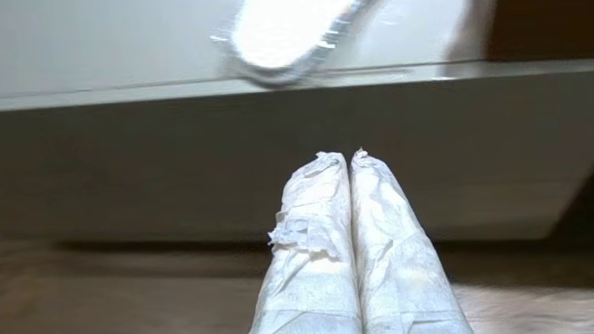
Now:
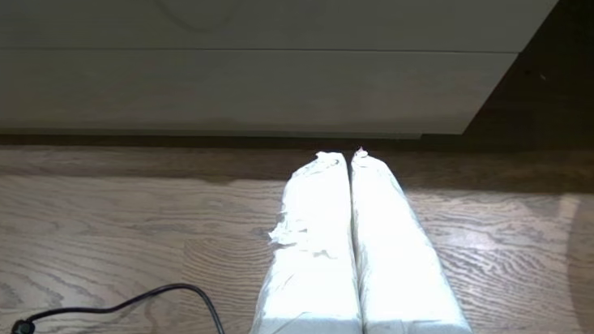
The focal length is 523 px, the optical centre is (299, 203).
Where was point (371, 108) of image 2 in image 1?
[460, 221]
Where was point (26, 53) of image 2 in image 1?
[185, 193]
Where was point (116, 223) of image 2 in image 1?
[242, 318]
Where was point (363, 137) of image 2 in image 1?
[455, 241]
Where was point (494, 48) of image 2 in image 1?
[563, 178]
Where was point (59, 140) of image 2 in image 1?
[196, 247]
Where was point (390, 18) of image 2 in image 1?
[469, 162]
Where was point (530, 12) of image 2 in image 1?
[588, 154]
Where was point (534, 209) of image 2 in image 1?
out of view
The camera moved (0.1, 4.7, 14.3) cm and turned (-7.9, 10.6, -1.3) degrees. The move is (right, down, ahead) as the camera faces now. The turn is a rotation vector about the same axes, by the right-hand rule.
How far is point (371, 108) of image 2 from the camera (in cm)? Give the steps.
In image 1: (460, 221)
Lens distortion: small
Corrected for the turn = (460, 221) rotated by (7.9, -10.6, 1.3) degrees = (359, 152)
Shift in y = 152 − 108 = 44 px
Pixels from centre = 152 − 203 = -51 px
Depth = (focal length × move down − pixels from centre × move ahead) / shift = (523 × 4.7 − (-51) × 14.3) / 44 = (2458.1 − (-729.3)) / 44 = 3187.4 / 44 = 72.4 cm
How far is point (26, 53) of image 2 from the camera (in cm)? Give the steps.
In image 1: (185, 193)
Lens distortion: small
Corrected for the turn = (185, 193) rotated by (7.9, -10.6, 1.3) degrees = (77, 113)
Shift in y = 113 − 53 = 60 px
Pixels from centre = 113 − 203 = -90 px
Depth = (focal length × move down − pixels from centre × move ahead) / shift = (523 × 4.7 − (-90) × 14.3) / 60 = (2458.1 − (-1287)) / 60 = 3745.1 / 60 = 62.4 cm
